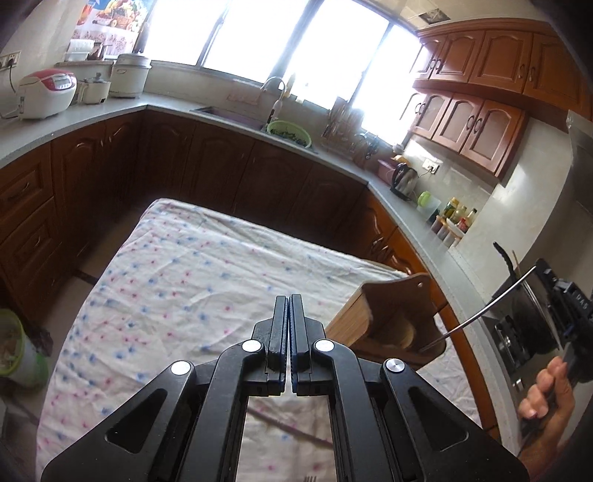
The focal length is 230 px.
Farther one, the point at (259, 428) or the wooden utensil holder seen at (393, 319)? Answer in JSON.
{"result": "wooden utensil holder seen at (393, 319)"}
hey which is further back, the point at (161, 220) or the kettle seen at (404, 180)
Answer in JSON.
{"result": "kettle seen at (404, 180)"}
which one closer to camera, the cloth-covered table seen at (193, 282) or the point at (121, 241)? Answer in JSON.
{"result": "cloth-covered table seen at (193, 282)"}
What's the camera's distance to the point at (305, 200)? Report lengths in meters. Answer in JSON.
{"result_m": 1.37}
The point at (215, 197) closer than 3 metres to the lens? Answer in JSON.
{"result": true}
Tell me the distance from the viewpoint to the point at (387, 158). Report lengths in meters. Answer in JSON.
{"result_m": 1.69}
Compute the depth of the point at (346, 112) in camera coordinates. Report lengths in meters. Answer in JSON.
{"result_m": 1.42}
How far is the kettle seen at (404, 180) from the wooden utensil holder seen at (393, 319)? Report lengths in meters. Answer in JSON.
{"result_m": 1.39}
